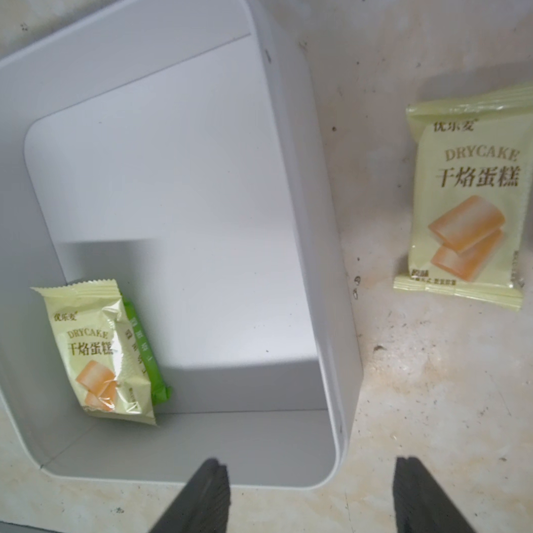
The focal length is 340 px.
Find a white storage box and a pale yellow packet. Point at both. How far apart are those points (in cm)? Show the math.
White storage box: at (125, 155), depth ≈ 18.6 cm
Pale yellow packet: at (98, 345), depth ≈ 18.6 cm
Offset in the image plane ≈ 9.8 cm
Depth offset = 18.6 − 18.6 = 0.0 cm
Distance = √(offset in the image plane² + depth offset²) = √(9.8² + 0.0²) = 9.8 cm
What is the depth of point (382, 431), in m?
0.193
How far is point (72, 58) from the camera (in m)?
0.142
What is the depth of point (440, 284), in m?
0.149
